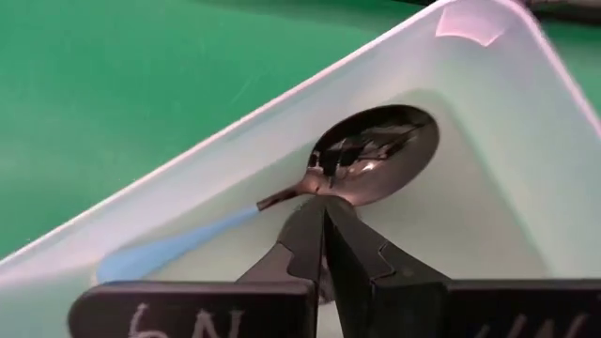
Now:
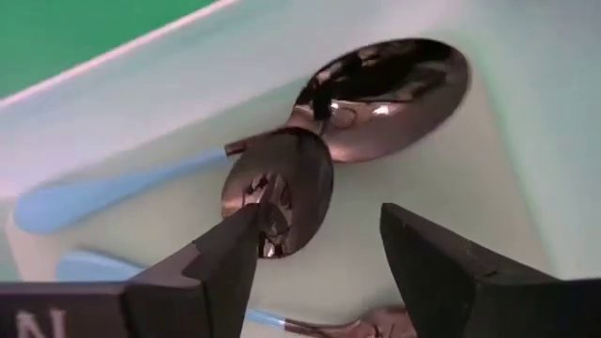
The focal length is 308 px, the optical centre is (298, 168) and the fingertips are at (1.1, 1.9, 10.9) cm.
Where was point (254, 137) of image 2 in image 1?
[280, 193]
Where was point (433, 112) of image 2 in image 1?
[413, 161]
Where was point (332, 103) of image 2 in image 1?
[334, 163]
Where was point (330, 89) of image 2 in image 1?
[329, 153]
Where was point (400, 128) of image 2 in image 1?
[387, 176]
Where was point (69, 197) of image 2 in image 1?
[140, 256]
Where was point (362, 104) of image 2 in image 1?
[355, 162]
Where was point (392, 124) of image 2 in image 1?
[379, 174]
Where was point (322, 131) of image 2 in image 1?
[331, 185]
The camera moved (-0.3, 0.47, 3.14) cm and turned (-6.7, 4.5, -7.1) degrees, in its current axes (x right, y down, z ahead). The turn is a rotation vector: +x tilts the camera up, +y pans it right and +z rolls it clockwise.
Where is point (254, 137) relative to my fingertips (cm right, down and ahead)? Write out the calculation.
In image 1: (280, 193)
Lens distortion: small
Corrected for the turn = (280, 193) rotated by (6.7, -4.5, 7.1) degrees = (255, 153)
Parallax in y = 153 − 137 = 16 px
Pixels from centre = 153 − 168 = -15 px
Depth = (focal length × move down − pixels from centre × move ahead) ÷ parallax = (308 × 0.47 − (-15) × 3.14) ÷ 16 = (144.76 − (-47.1)) ÷ 16 = 191.86 ÷ 16 = 12.0 cm
Right of the camera = (x − centre x) × depth ÷ focal length = (254 − 298) × 12.0 ÷ 308 = -1.7 cm
Down from the camera = (y − centre y) × depth ÷ focal length = (137 − 168) × 12.0 ÷ 308 = -1.2 cm
From the fingertips = (right, down, depth) − fingertips = (-1.7, -1.2, 12.0) − (1.1, 1.9, 10.9) = (-2.8, -3.1, 1.1) cm
Between the fingers? no
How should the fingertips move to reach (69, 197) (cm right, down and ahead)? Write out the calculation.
In image 1: (140, 256)
Lens distortion: small
Corrected for the turn = (140, 256) rotated by (6.7, -4.5, 7.1) degrees = (104, 199)
Parallax in x = 104 − 69 = 35 px
Pixels from centre = 104 − 298 = -194 px
Depth = (focal length × move right − pixels from centre × move ahead) ÷ parallax = (308 × (-0.3) − (-194) × 3.14) ÷ 35 = (-92.4 − (-609.16)) ÷ 35 = 516.76 ÷ 35 = 14.8 cm
Right of the camera ≈ -11.2 cm
Down from the camera ≈ 1.4 cm
From the fingertips = (right, down, depth) − fingertips = (-11.2, 1.4, 14.8) − (1.1, 1.9, 10.9) = (-12.3, -0.5, 3.9) cm
Between the fingers? no
